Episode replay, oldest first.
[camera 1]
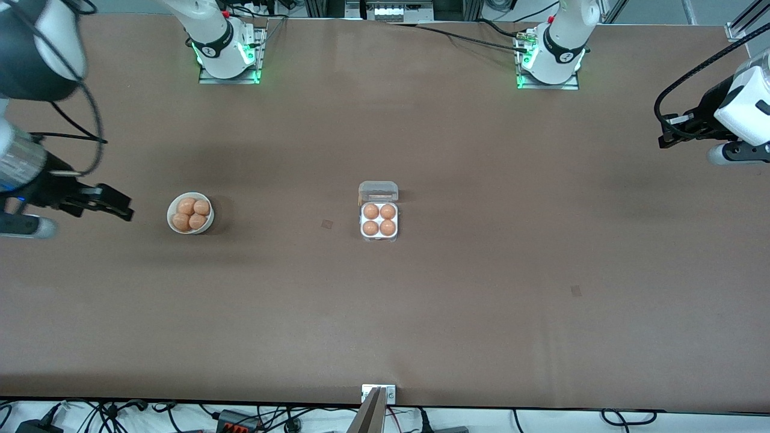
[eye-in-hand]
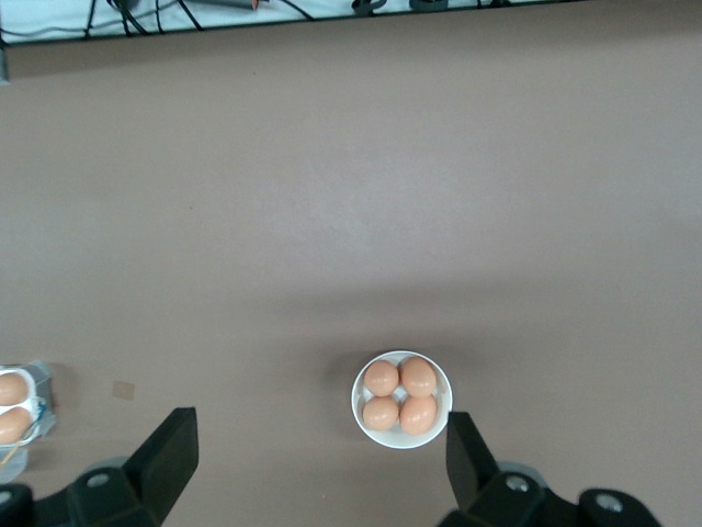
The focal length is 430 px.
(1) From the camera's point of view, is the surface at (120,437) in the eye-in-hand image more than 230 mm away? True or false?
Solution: True
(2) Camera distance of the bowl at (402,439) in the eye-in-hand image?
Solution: 511 mm
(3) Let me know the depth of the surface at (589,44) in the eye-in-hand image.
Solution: 516 mm
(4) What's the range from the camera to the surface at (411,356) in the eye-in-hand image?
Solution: 527 mm
